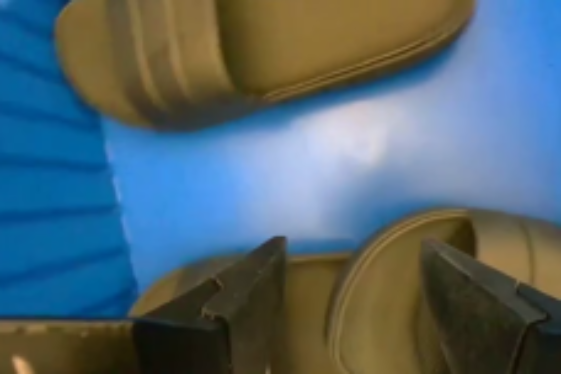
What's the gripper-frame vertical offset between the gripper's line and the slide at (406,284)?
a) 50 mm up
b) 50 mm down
b
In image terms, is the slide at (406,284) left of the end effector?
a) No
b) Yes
a
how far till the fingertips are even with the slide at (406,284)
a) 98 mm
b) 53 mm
b
